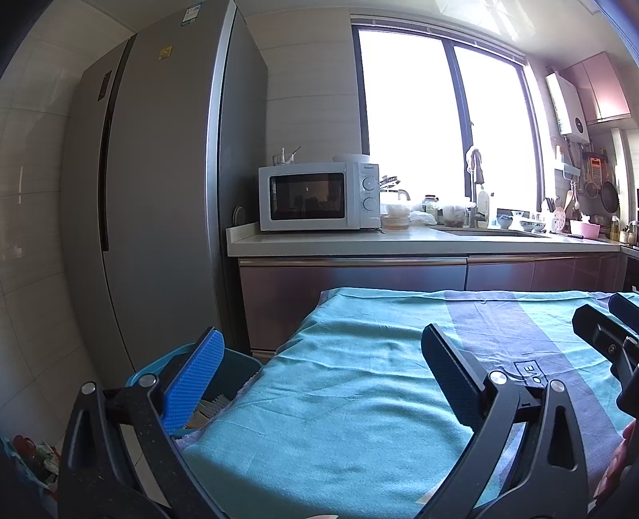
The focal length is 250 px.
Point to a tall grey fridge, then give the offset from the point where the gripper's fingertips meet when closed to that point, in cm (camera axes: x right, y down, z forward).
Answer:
(160, 200), offset (-48.9, -21.0, 48.0)

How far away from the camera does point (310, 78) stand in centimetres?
110.7

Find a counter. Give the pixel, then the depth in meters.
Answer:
(399, 242), 0.696 meters

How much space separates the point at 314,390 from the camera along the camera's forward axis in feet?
0.752

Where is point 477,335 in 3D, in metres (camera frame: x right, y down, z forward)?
(0.234, 0.117, 0.307)

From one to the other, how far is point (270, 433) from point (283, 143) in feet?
4.204

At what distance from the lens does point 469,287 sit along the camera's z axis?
70.3cm

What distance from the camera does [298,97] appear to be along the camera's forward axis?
44.66 inches

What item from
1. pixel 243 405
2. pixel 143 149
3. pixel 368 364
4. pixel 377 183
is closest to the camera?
pixel 243 405

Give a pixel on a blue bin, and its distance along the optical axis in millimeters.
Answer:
[236, 369], 371 millimeters

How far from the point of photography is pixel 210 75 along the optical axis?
53.3 cm

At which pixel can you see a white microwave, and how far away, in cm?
(320,198), 88.5 cm

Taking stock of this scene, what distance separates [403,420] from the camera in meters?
0.181

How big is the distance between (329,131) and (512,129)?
139.1cm

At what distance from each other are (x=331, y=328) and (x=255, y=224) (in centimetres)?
68.7

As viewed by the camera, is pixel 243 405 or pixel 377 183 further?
pixel 377 183

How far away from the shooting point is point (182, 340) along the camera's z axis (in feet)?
2.291

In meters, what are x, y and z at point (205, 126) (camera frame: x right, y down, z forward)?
(-0.333, -0.374, 0.567)

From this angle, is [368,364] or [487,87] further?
[487,87]

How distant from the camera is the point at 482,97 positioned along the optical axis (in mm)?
1177

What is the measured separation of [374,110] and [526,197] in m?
1.258
